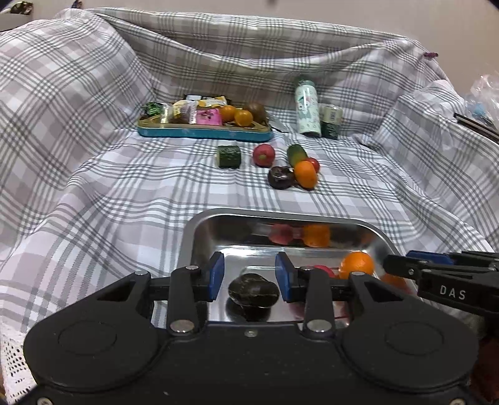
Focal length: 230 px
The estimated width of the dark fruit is 4.1 cm.
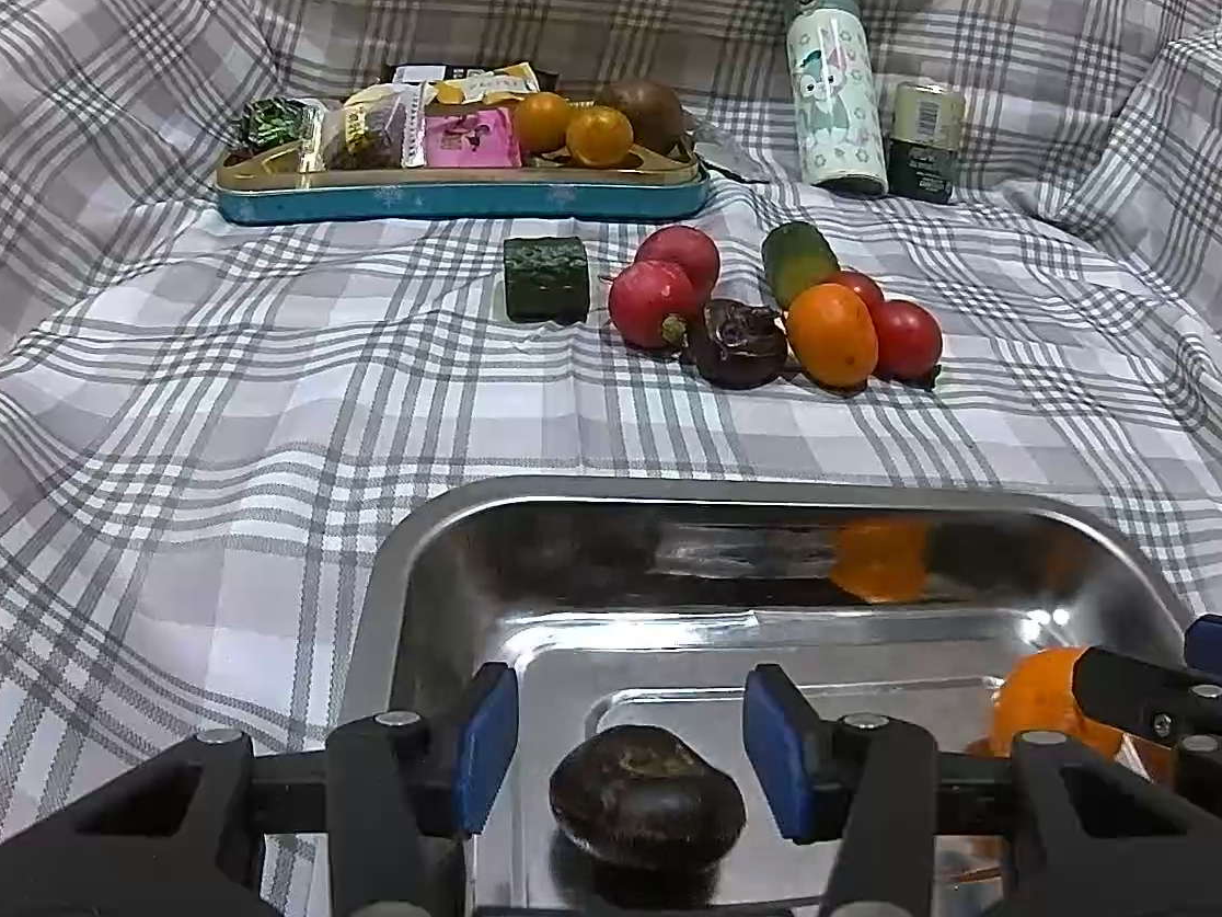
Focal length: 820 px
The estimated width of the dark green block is 3.7 cm.
